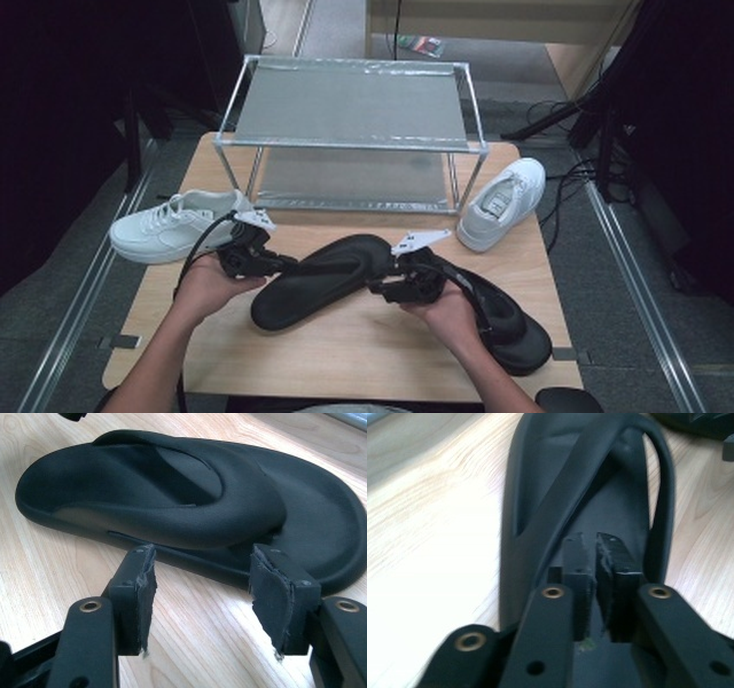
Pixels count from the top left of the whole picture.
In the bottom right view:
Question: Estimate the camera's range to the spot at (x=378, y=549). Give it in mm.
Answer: 160

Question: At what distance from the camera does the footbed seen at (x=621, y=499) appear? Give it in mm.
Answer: 198

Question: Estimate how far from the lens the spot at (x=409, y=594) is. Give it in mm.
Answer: 156

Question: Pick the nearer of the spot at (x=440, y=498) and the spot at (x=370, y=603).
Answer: spot at (x=370, y=603)

